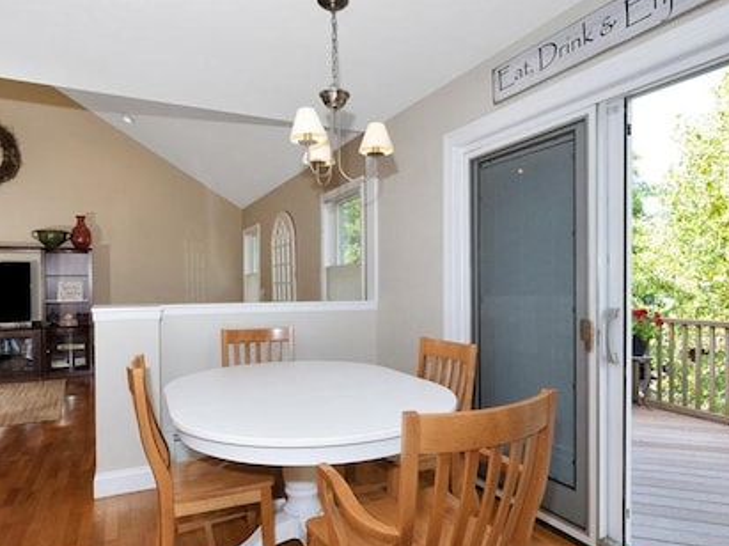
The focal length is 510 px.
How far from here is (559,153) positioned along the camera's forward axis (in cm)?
233

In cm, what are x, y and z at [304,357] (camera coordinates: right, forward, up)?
(-42, 355, -59)

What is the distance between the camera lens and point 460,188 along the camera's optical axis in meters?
2.88

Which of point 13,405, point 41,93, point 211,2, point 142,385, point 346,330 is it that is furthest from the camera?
point 41,93

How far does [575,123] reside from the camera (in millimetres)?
2234

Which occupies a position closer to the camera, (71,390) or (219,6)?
(219,6)

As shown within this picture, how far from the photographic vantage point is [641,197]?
5.68 metres

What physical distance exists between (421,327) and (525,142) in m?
1.27

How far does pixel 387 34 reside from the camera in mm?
2450

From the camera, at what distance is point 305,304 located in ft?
11.7

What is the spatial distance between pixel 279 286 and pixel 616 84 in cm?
455

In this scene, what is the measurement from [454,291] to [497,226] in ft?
1.46

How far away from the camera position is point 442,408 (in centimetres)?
170

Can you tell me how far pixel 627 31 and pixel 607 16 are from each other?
12cm

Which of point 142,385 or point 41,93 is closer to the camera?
point 142,385

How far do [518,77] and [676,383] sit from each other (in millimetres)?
3491

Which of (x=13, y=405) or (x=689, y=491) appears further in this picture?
(x=13, y=405)

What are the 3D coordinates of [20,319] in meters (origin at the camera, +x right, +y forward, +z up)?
(-4.24, 6.29, -0.59)

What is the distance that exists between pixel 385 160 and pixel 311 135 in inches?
62.9

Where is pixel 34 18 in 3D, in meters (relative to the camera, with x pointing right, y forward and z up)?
(-1.45, 2.29, 1.11)

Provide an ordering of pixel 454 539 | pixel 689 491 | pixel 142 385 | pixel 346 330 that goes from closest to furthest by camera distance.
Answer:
pixel 454 539 < pixel 142 385 < pixel 689 491 < pixel 346 330

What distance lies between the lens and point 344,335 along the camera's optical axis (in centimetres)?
365

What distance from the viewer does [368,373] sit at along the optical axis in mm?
2355
